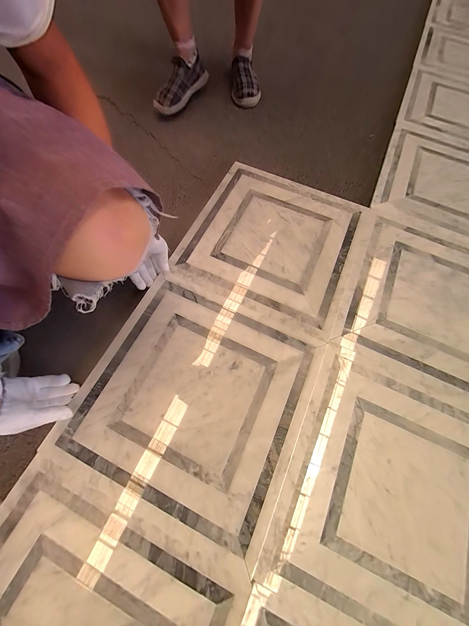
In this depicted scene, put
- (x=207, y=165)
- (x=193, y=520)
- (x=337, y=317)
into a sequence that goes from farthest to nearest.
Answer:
(x=207, y=165)
(x=337, y=317)
(x=193, y=520)

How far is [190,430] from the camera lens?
0.393 metres

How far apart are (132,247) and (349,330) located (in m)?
0.445

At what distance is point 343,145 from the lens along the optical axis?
800mm

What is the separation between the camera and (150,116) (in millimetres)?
683

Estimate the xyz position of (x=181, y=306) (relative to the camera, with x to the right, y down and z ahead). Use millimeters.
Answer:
(-116, -13, 475)

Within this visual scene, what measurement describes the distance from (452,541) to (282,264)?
563 mm

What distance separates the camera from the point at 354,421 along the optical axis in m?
0.411

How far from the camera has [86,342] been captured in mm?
507

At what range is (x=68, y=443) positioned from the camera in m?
0.380

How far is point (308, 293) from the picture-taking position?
1.616ft

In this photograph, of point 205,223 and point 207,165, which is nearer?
point 205,223

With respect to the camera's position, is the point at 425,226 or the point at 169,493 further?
the point at 425,226

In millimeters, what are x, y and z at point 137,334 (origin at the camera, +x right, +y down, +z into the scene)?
(-200, 44, 451)

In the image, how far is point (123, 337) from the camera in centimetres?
45.1

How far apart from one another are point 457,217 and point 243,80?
80.9 cm

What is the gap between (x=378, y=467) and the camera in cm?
38.6

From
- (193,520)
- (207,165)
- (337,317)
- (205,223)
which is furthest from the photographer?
(207,165)

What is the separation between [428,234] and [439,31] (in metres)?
1.341

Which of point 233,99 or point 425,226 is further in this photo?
point 233,99

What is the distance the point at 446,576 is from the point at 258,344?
18.01 inches

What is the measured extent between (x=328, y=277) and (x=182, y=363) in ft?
1.239

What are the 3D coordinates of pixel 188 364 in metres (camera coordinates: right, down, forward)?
(-0.092, 0.102, 0.434)
